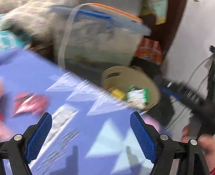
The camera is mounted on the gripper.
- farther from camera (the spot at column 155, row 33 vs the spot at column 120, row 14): the spot at column 155, row 33
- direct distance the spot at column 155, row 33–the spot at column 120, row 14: 88 cm
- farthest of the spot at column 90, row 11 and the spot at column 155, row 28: the spot at column 155, row 28
